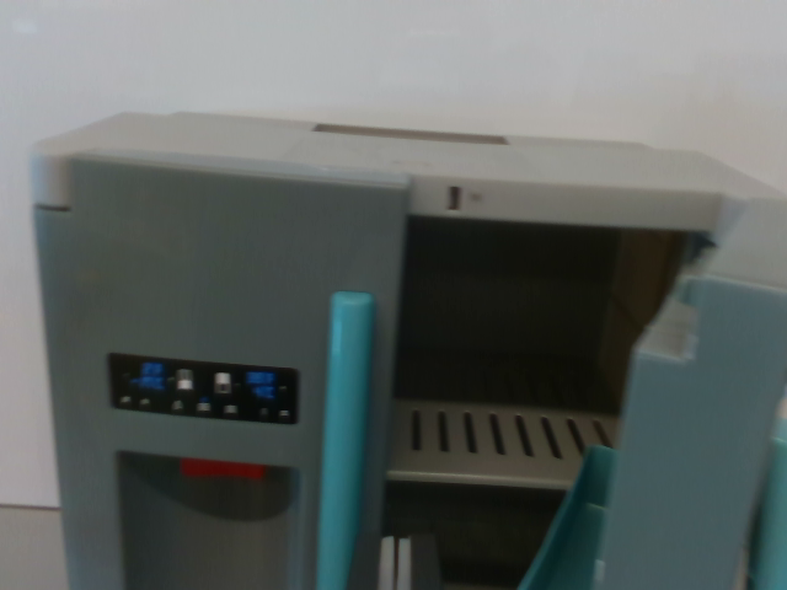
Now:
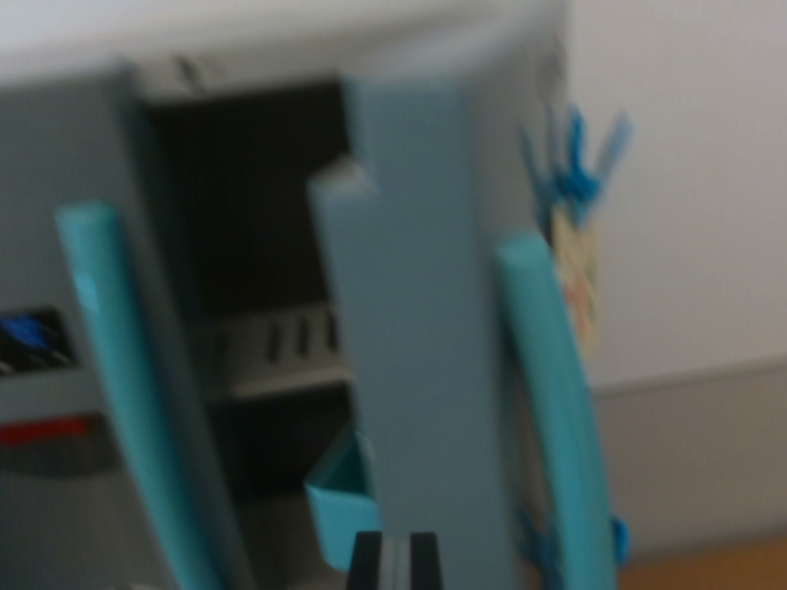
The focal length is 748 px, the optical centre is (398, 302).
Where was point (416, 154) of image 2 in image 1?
[738, 338]
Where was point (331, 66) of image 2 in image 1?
[579, 215]
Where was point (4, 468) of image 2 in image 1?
[179, 498]
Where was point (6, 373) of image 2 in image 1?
[231, 416]
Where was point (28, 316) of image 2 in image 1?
[272, 374]
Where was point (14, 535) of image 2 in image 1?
[165, 562]
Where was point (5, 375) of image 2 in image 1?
[229, 418]
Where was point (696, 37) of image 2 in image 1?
out of view
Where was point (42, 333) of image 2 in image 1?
[276, 390]
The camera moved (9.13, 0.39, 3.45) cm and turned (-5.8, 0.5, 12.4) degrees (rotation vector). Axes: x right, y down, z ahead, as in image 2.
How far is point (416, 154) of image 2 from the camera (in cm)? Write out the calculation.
In image 1: (738, 338)
Lens distortion: small
Corrected for the turn = (738, 338) rotated by (5.8, -0.5, -12.4) degrees = (724, 190)
Parallax in x = 724 - 416 = 308 px
Pixels from centre = 724 - 398 = 326 px
Depth = (focal length * move right - pixels from centre * move ahead) / parallax = (748 * 9.13 - 326 * 3.45) / 308 = (6829.24 - 1124.7) / 308 = 5704.54 / 308 = 18.5 cm
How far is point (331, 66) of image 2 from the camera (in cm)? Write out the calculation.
In image 1: (579, 215)
Lens distortion: small
Corrected for the turn = (579, 215) rotated by (5.8, -0.5, -12.4) degrees = (544, 101)
Parallax in x = 544 - 331 = 213 px
Pixels from centre = 544 - 398 = 146 px
Depth = (focal length * move right - pixels from centre * move ahead) / parallax = (748 * 9.13 - 146 * 3.45) / 213 = (6829.24 - 503.7) / 213 = 6325.54 / 213 = 29.7 cm
